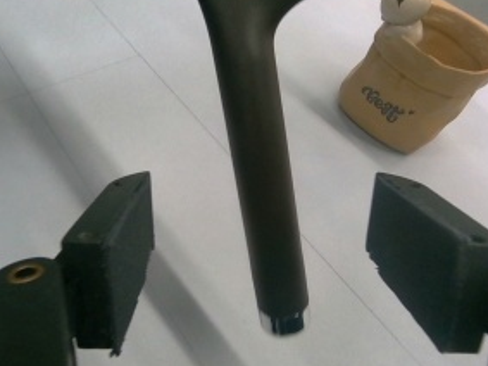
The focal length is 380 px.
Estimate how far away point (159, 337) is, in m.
0.19
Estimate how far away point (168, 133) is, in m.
0.27
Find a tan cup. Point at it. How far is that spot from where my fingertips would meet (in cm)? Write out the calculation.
Where the fingertips would meet: at (256, 202), depth ≈ 11.2 cm
Tan cup: at (411, 85), depth ≈ 23.8 cm
Ahead = object depth − fingertip depth = 23.8 − 11.2 = 12.6 cm
Right of the fingertips ≈ 10.9 cm
Down from the fingertips ≈ -6.7 cm
Total distance = √(ahead² + right² + down²) = √(12.6² + 10.9² + (-6.7)²) = 18.0 cm
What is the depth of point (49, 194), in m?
0.23
